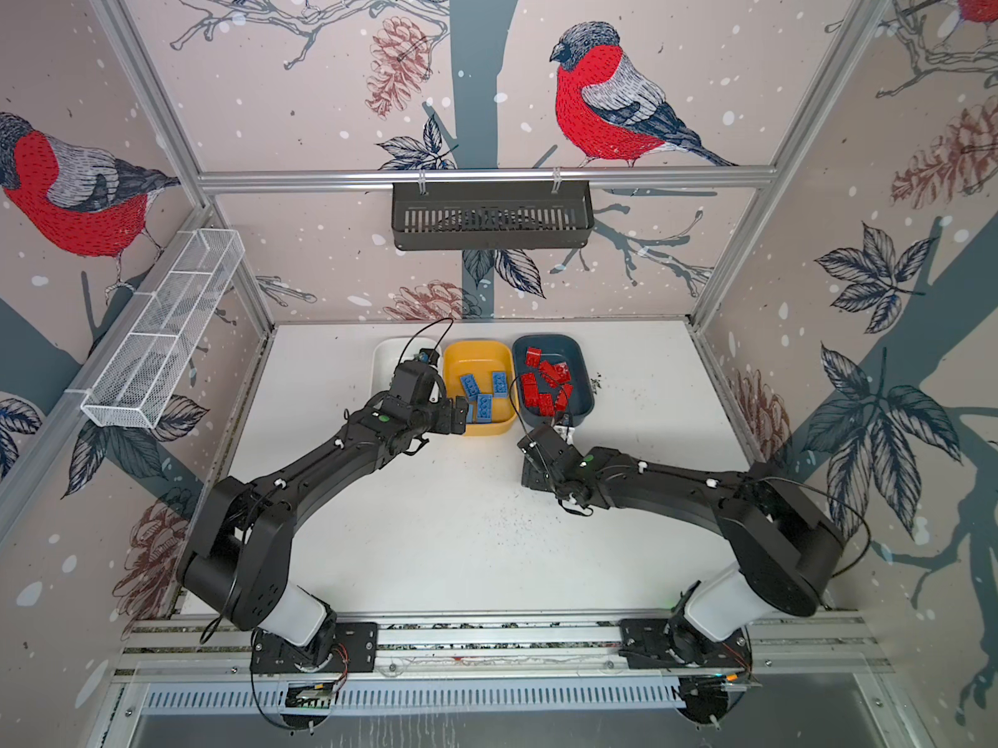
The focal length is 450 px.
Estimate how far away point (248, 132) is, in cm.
90.1
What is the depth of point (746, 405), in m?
1.074
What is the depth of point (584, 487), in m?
0.644
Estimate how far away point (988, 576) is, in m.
0.576
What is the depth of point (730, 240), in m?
1.079
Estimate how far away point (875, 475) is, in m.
0.730
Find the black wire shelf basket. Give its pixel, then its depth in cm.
(457, 216), 108.1 cm
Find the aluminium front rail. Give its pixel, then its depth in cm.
(809, 643), 75.8 cm
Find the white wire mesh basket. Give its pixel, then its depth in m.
(133, 390), 0.707 m
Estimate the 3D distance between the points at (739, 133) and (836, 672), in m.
0.975
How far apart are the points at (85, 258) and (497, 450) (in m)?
0.802
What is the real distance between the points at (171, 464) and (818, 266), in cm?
127.8
